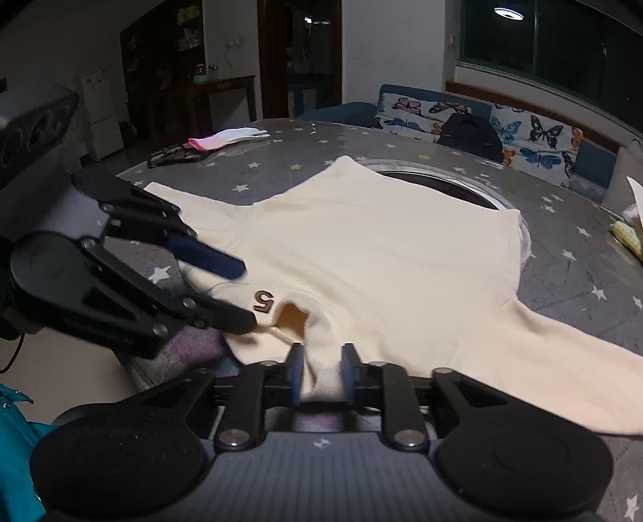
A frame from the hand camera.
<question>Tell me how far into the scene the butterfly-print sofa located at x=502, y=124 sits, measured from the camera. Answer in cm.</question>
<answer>About 138.0 cm from the camera.</answer>
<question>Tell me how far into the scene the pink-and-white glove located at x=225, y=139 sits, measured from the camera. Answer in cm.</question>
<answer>About 57.2 cm from the camera.</answer>
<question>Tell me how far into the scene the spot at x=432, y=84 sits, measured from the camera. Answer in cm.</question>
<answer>About 167.7 cm from the camera.</answer>
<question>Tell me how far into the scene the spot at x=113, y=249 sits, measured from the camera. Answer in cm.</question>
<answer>About 29.6 cm from the camera.</answer>
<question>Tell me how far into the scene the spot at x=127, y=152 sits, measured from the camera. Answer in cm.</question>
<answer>About 334.7 cm from the camera.</answer>
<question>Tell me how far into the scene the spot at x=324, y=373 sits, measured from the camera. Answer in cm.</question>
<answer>About 14.7 cm from the camera.</answer>
